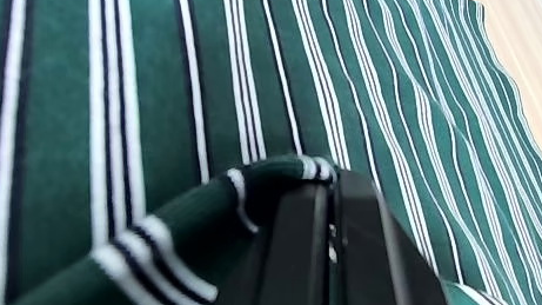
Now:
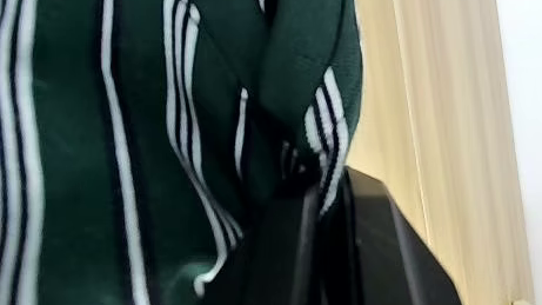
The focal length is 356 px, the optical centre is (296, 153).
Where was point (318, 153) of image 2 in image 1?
moved
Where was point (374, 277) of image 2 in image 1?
on the gripper
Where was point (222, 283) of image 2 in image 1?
on the gripper
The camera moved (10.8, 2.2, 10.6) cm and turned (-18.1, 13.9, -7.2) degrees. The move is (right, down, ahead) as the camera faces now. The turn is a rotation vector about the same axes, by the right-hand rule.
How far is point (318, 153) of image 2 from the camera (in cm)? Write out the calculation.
Match in image 1: it moved, so can't triangulate
Depth by eye: about 8.1 cm
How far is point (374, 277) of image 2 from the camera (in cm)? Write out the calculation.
Match in image 1: it moves with the camera, so can't triangulate
Depth by eye: about 6.0 cm
